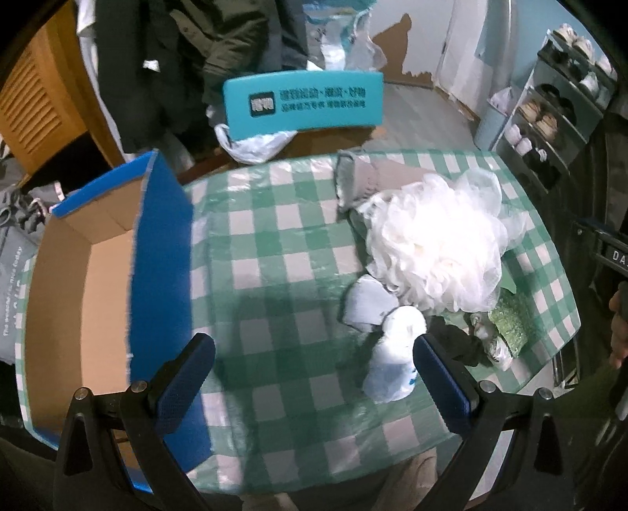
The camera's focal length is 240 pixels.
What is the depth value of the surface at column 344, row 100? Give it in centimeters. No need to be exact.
42
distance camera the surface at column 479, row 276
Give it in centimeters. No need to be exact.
17
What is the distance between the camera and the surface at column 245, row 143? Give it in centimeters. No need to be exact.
44
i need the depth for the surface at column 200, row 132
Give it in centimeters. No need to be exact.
66
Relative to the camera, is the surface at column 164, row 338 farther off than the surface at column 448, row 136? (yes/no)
no
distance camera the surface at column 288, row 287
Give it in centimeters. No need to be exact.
26
